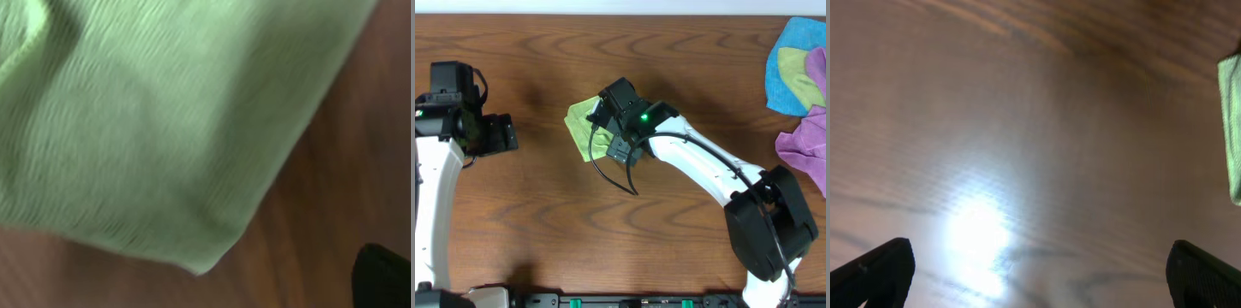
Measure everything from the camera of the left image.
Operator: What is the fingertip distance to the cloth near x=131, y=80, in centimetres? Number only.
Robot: 7.4
